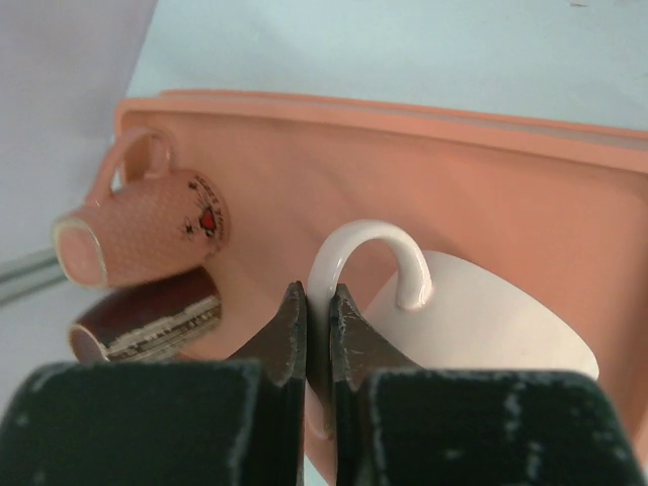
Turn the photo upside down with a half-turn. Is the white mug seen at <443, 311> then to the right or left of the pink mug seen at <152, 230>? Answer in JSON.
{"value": "left"}
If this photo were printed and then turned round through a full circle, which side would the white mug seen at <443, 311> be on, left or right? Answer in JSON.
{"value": "right"}
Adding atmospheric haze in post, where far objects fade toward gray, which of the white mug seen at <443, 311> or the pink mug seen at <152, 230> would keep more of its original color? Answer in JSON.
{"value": "the white mug"}
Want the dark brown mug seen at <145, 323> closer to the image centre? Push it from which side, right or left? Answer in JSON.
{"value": "left"}
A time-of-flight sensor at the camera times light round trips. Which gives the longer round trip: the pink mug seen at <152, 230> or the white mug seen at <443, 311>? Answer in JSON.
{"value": "the pink mug"}
